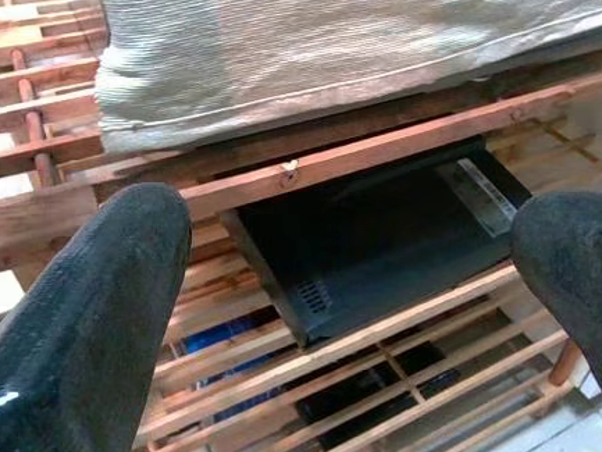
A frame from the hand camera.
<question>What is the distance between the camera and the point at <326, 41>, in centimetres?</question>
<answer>I'd estimate 26.8cm.</answer>
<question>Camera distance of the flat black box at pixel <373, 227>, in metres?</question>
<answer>I'd say 0.471m.</answer>
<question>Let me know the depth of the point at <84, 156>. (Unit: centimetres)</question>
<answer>It's 31.1cm away.</answer>
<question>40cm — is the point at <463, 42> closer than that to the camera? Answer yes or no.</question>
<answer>yes</answer>
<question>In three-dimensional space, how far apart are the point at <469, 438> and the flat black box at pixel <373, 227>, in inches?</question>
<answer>I'd say 20.1in.</answer>
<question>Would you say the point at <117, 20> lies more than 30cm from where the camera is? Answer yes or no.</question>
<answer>no</answer>
